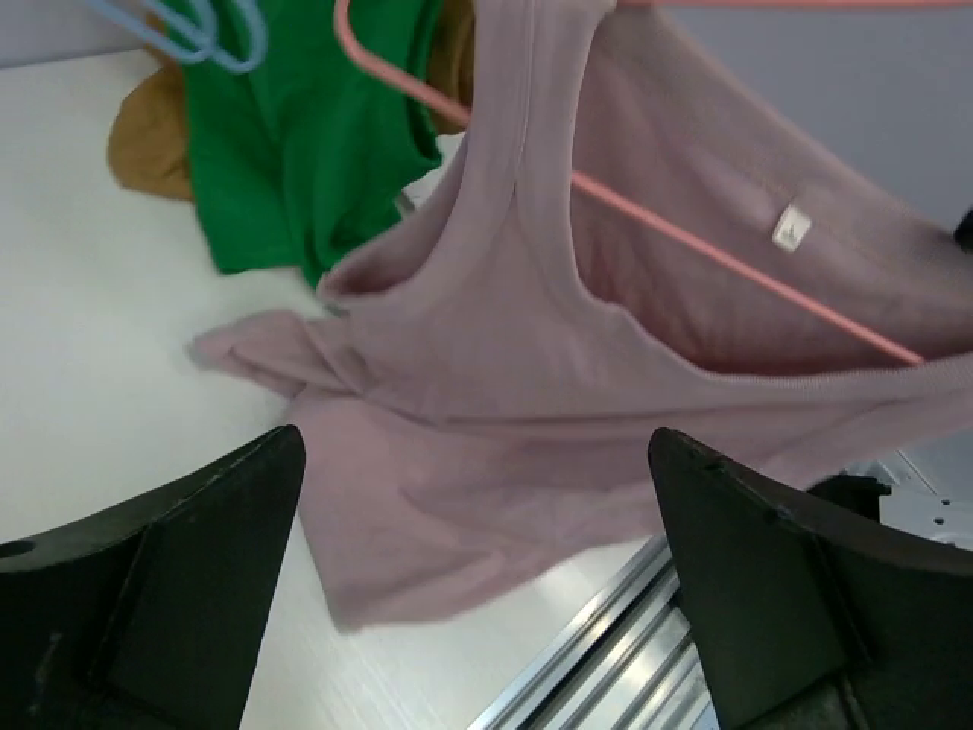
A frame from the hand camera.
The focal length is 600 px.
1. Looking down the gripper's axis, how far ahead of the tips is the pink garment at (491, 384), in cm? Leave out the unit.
15.0
